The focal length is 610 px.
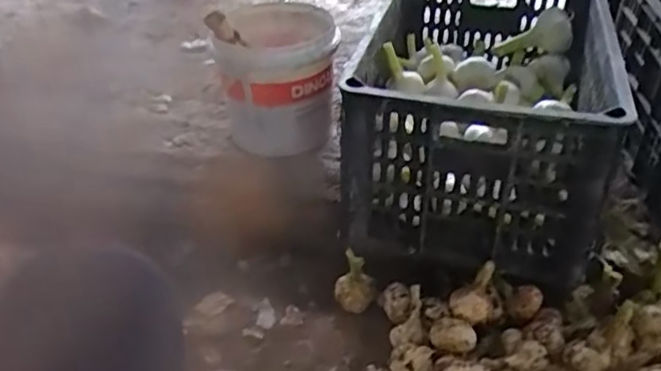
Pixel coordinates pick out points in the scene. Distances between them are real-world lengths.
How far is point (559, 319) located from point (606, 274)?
3.01 inches

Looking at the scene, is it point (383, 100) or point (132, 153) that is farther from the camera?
point (132, 153)

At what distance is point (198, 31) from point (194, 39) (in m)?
0.042

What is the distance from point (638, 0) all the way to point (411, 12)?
319mm

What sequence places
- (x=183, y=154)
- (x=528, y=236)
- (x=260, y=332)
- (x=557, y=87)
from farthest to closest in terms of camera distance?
1. (x=183, y=154)
2. (x=557, y=87)
3. (x=260, y=332)
4. (x=528, y=236)

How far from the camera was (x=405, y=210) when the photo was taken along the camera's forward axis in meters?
0.740

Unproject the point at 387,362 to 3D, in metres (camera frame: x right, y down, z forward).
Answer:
(0.068, 0.210, 0.737)

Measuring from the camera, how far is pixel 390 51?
0.826m

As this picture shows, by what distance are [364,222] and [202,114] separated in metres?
0.476

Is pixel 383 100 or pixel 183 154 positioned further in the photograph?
pixel 183 154

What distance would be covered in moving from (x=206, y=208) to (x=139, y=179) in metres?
0.133

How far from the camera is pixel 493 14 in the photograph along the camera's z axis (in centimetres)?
95.4

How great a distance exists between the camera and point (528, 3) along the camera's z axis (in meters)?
0.932

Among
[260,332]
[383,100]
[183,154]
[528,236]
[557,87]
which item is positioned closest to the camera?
[383,100]

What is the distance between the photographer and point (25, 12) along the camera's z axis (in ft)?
5.620

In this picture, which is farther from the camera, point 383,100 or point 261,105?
point 261,105

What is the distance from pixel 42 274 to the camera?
1.054 meters

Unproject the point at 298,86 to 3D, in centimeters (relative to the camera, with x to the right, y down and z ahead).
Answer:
(-4.7, -14.3, 87.4)

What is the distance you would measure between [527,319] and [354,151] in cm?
30.1

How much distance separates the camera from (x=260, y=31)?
944 millimetres

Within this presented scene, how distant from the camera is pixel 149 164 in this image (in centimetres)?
108.5

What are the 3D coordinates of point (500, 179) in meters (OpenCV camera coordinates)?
(0.186, -0.007, 0.677)

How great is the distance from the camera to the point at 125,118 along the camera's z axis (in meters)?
1.203
